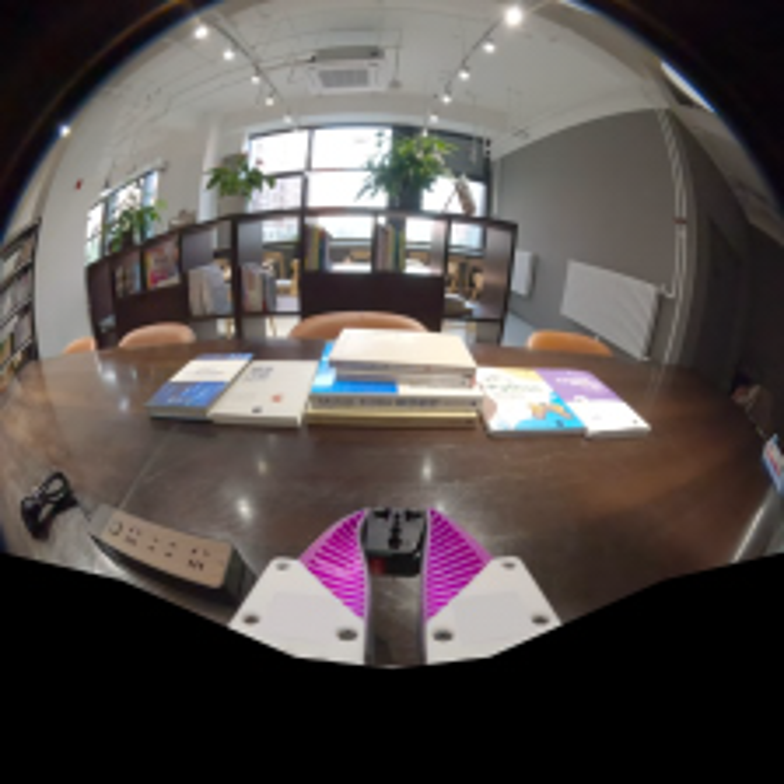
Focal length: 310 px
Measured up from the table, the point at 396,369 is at 7 centimetres.
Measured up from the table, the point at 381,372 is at 7 centimetres.
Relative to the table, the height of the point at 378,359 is 9 centimetres.
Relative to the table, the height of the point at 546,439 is 0 centimetres.
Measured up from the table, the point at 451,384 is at 5 centimetres.
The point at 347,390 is 5 centimetres above the table.
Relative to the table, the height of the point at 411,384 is 5 centimetres.
